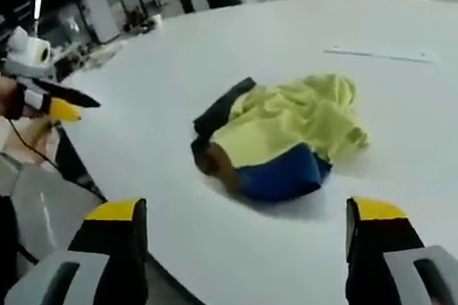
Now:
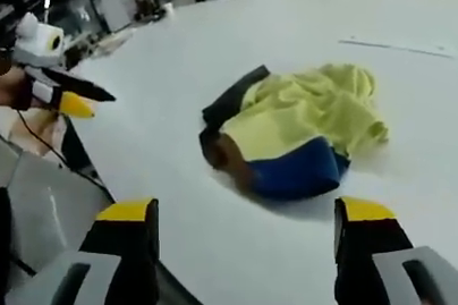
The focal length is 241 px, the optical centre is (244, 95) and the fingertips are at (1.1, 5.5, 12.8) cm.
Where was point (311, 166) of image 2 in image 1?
[294, 170]
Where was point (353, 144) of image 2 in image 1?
[333, 149]
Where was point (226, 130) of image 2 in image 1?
[215, 140]
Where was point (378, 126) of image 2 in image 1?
[356, 132]
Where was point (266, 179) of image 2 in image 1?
[254, 183]
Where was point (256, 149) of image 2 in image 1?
[244, 156]
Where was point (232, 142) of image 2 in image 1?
[222, 150]
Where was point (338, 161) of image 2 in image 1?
[320, 165]
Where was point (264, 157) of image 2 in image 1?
[251, 163]
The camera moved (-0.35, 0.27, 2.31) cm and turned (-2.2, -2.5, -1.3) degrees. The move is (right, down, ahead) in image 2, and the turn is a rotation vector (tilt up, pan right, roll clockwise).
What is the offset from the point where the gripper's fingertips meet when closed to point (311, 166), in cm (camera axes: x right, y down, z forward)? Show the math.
Same point in image 1: (294, 170)
Lens distortion: small
Without the rotation = (294, 170) rotated by (2.2, 2.5, 1.3) degrees = (303, 162)
Shift in x = 303 - 311 = -8 px, too small to triangulate
Depth by eye ≈ 24.8 cm
Right of the camera ≈ 7.2 cm
Down from the camera ≈ 7.7 cm
From the fingertips = (right, down, depth) - fingertips = (7.2, 7.7, 24.8) - (1.1, 5.5, 12.8) = (6.1, 2.2, 12.0) cm
Would closing now pinch that exact spot? no
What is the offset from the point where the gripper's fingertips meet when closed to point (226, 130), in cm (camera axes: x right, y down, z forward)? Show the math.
Same point in image 1: (215, 140)
Lens distortion: small
Without the rotation = (215, 140) rotated by (2.2, 2.5, 1.3) degrees = (225, 130)
Shift in x = 225 - 226 = -1 px, too small to triangulate
Depth by eye ≈ 30.8 cm
Right of the camera = (x - centre x) · depth / focal length = (226 - 244) · 30.8 / 241 = -2.3 cm
Down from the camera = (y - centre y) · depth / focal length = (130 - 95) · 30.8 / 241 = 4.5 cm
From the fingertips = (right, down, depth) - fingertips = (-2.3, 4.5, 30.8) - (1.1, 5.5, 12.8) = (-3.4, -1.0, 18.0) cm
Would closing now pinch that exact spot? no
